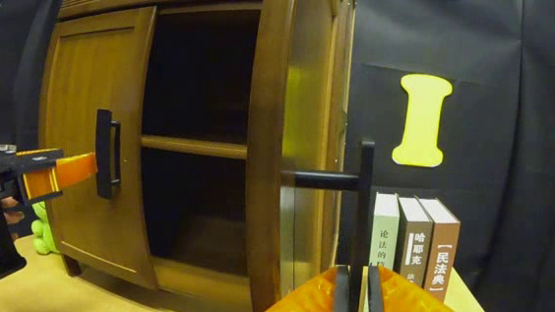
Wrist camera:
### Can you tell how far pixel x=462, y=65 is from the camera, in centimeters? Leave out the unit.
86.7

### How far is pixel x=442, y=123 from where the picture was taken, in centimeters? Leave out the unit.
91.5

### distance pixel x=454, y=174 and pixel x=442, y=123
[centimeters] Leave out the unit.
20.5

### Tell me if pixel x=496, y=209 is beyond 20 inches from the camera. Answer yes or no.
yes

